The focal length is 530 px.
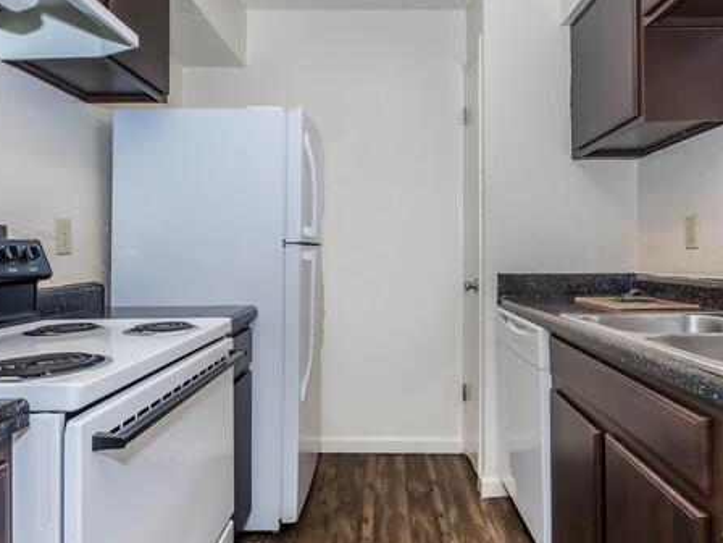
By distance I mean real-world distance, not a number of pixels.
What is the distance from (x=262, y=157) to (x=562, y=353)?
124 cm

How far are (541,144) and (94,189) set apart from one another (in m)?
1.85

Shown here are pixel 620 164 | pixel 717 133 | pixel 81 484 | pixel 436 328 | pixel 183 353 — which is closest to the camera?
pixel 81 484

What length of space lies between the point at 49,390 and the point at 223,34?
214 cm

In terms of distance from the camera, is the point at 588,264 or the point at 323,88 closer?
the point at 588,264

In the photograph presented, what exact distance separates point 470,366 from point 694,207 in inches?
48.3

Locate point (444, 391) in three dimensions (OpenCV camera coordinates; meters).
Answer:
(0.45, 0.64, 2.84)

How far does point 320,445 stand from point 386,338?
2.15 ft

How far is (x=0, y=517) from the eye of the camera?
0.69m

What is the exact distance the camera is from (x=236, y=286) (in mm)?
1994

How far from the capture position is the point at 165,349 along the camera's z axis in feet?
3.48

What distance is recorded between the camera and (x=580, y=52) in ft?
7.24

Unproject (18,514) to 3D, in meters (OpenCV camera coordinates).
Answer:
(-0.46, 0.32, 0.72)

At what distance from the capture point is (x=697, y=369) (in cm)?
87

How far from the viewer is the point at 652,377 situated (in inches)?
40.5

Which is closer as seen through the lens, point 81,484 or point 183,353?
point 81,484

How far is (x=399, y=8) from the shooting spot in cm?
281

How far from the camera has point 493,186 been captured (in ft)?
7.64

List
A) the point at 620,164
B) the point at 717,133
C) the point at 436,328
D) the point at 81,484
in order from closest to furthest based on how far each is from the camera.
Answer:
the point at 81,484 → the point at 717,133 → the point at 620,164 → the point at 436,328

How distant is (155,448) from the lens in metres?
0.98

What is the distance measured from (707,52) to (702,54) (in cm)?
2

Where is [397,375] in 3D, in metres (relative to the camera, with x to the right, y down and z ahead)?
(0.20, 0.56, 2.85)
